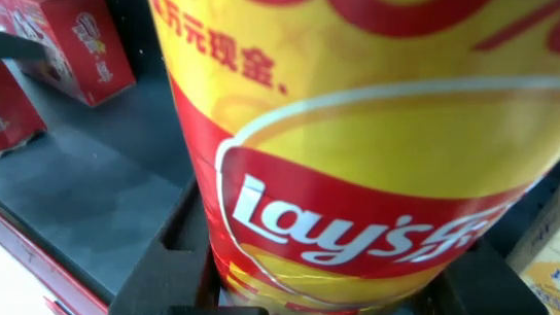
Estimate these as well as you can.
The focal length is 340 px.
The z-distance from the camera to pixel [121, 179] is 41.9 centimeters.
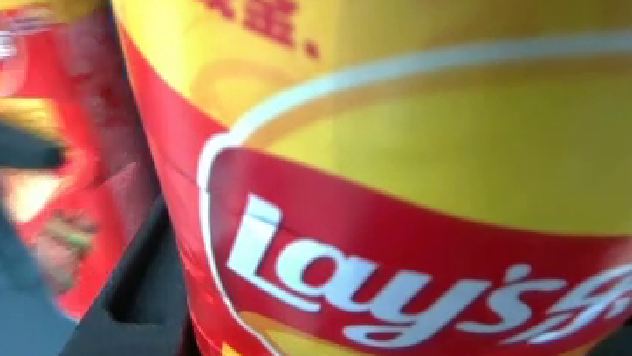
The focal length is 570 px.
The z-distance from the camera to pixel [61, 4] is 16.8 centimeters.
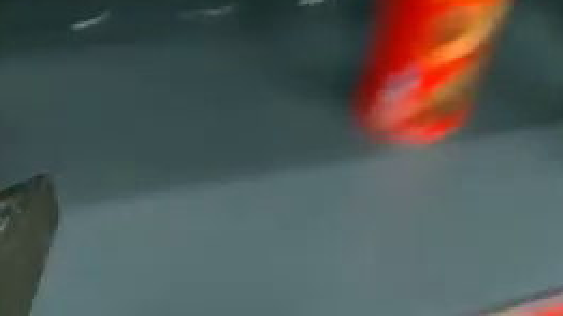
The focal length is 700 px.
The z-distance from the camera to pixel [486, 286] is 36.6 centimeters.
